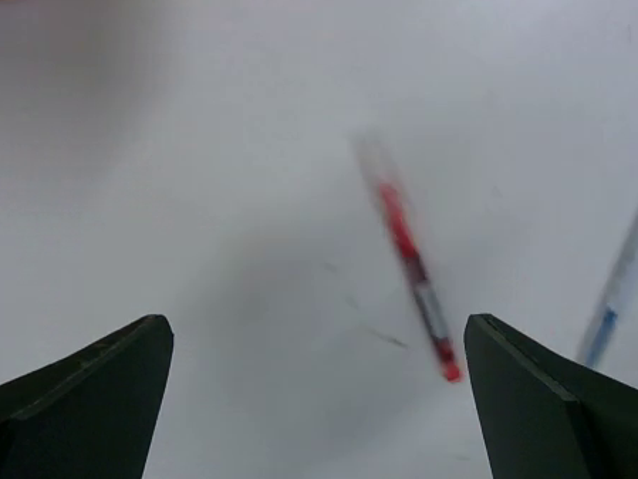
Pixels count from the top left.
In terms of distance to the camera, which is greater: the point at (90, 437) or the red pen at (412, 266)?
The red pen at (412, 266)
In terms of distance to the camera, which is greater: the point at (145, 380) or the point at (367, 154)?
The point at (367, 154)
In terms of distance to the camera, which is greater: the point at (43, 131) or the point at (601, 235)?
The point at (43, 131)
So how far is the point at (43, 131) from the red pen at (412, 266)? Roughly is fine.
21 centimetres
